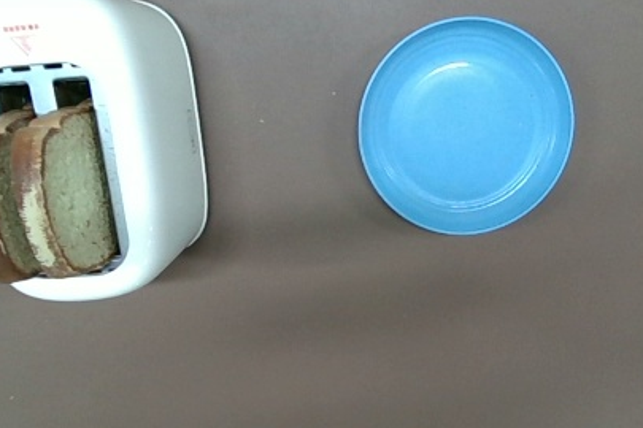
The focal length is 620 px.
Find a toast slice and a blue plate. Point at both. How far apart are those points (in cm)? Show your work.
Toast slice: pixel (57, 170), depth ≈ 39.2 cm
Blue plate: pixel (467, 114), depth ≈ 57.8 cm
Difference in the image plane ≈ 30.3 cm
Depth difference = 57.8 - 39.2 = 18.6 cm
Distance = √(difference in the image plane² + depth difference²) = √(30.3² + 18.6²) = 35.6 cm
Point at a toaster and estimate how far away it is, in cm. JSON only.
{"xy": [46, 48], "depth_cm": 41.0}
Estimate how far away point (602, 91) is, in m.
0.581
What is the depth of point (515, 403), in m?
0.664
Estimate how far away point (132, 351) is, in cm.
64.3
